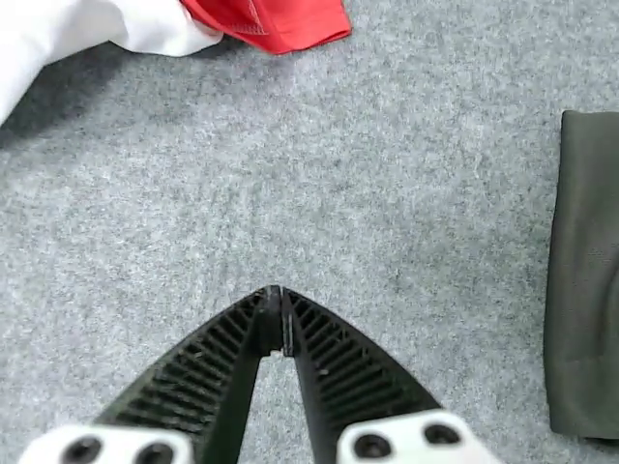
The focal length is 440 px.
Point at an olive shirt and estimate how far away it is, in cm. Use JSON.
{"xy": [585, 291], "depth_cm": 21.7}
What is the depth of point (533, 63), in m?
0.233
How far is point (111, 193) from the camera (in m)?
0.249
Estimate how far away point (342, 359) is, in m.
0.099
